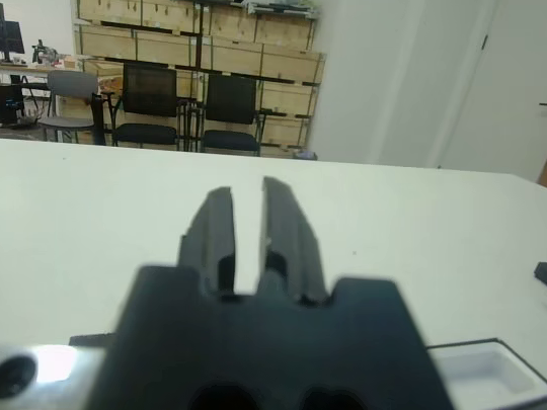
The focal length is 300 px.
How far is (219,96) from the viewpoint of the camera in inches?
93.33

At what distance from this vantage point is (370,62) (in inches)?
100.33

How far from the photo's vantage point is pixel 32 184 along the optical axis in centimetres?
39.8

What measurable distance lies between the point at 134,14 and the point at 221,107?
1.08m

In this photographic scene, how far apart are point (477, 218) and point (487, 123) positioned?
2.25 metres

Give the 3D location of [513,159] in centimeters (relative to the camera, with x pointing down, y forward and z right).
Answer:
(-29.8, 210.6, 157.3)

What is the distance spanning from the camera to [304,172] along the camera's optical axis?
0.64m

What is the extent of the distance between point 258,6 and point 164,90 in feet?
3.73

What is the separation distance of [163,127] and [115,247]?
2.25 metres

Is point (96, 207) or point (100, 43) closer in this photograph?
point (96, 207)

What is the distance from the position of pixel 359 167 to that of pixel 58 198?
613mm

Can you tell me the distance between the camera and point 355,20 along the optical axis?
247.1 centimetres

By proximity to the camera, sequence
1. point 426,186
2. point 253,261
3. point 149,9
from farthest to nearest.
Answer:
1. point 149,9
2. point 426,186
3. point 253,261

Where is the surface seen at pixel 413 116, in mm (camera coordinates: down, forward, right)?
(-729, 2624, 1157)

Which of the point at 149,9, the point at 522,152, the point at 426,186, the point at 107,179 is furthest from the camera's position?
the point at 149,9

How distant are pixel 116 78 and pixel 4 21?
1.32 metres

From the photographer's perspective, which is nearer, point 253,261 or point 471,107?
point 253,261

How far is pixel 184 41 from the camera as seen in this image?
2476 mm

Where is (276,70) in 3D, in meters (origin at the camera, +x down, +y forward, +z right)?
(-1.144, 2.602, 0.017)

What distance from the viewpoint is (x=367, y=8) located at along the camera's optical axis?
7.998ft

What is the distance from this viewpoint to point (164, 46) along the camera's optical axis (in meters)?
2.47

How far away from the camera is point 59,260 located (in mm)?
255

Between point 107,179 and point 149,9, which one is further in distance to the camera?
point 149,9
